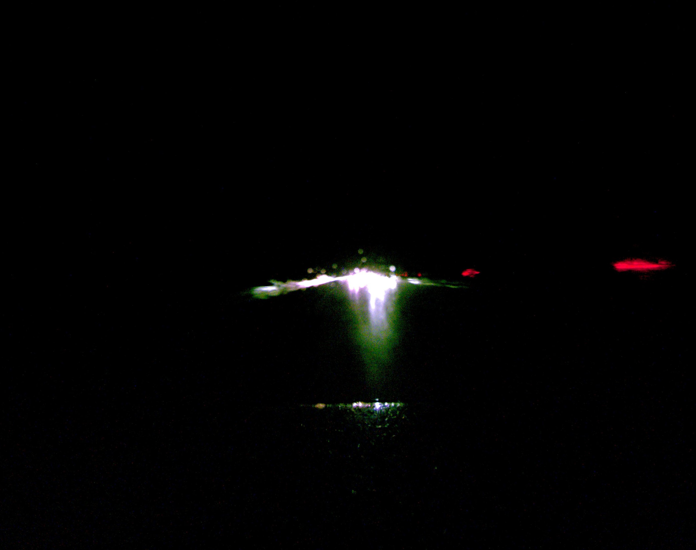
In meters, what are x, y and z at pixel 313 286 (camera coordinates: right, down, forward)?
(-4.78, 1.20, 32.86)

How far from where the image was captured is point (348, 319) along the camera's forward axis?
9.25m

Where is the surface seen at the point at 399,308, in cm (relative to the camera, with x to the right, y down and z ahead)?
(235, 145, 1143)

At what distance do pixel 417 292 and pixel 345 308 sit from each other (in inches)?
363

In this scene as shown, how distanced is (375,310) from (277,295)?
8.17 meters

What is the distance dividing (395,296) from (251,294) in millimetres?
9806

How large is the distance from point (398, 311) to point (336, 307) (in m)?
3.49

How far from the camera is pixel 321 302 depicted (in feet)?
49.2

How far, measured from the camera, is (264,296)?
14.2 metres

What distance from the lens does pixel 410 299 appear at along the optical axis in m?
15.6

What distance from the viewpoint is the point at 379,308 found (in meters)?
11.6

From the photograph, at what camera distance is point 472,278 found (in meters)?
22.6

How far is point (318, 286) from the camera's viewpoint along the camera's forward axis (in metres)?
35.0

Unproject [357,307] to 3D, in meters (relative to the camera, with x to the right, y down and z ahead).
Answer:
(0.41, 1.54, 12.57)

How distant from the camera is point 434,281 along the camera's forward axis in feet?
108

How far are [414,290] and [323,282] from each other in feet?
81.2

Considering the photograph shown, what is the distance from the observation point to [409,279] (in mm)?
48303
